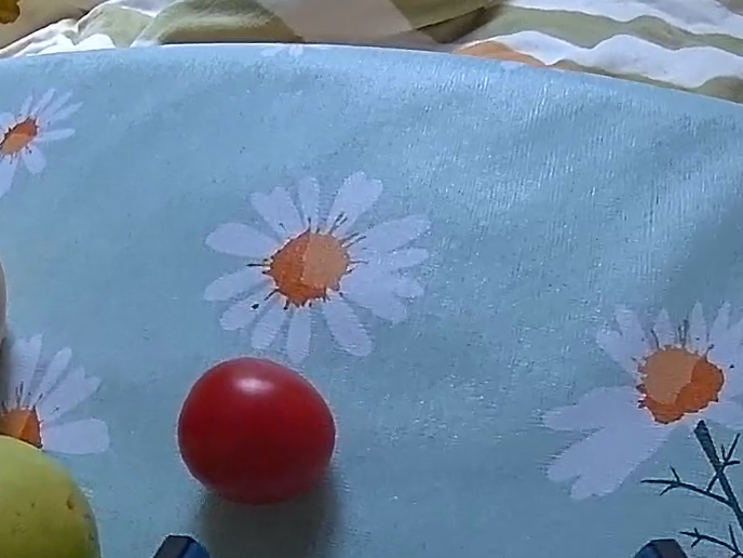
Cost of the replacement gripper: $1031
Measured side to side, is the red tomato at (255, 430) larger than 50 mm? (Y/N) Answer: N
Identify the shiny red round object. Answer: It is a tomato.
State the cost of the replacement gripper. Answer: $1031
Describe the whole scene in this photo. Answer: A shiny red tomato sits on a light blue surface printed with white daisies that have orange centers. A yellow-green round object is partly visible at the lower left, and a pale object is just in view at the left edge. Behind the surface lies rumpled fabric with green and white wavy stripes.
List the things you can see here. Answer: Tomato, yellow-green round object, daisy-print surface, striped fabric, gripper tips
